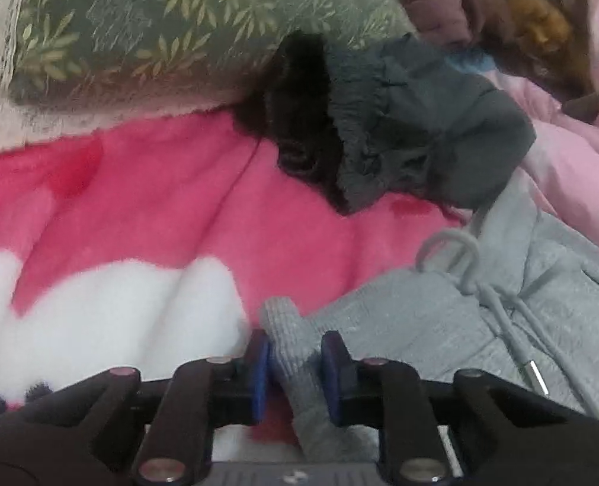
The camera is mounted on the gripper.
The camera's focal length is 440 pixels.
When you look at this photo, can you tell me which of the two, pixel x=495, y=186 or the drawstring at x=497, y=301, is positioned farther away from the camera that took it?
pixel x=495, y=186
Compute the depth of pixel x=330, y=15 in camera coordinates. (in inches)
roughly 12.4 in
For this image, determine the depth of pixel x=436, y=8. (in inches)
roughly 21.9 in
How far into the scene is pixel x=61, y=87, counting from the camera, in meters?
roughly 0.206 m
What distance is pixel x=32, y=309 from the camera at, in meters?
roughly 0.140 m
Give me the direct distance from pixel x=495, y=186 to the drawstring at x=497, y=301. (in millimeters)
roughly 172 mm
